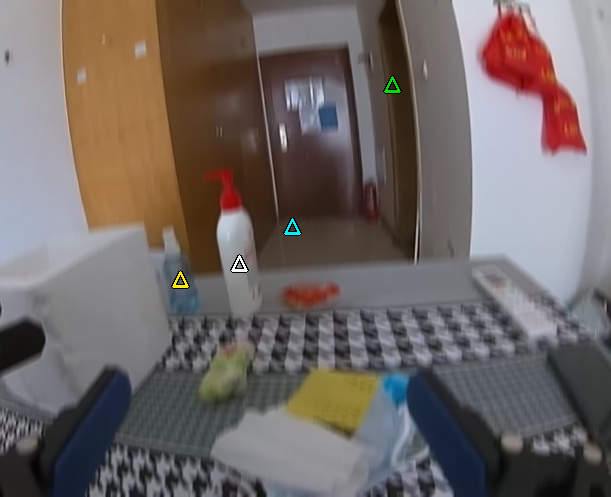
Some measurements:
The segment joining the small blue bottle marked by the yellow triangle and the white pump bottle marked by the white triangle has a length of 0.12 metres.
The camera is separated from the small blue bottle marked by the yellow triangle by 0.48 metres.
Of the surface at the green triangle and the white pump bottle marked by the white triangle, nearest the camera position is the white pump bottle marked by the white triangle.
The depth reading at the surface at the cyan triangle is 3.81 metres.
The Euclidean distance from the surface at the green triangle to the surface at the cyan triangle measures 1.94 metres.
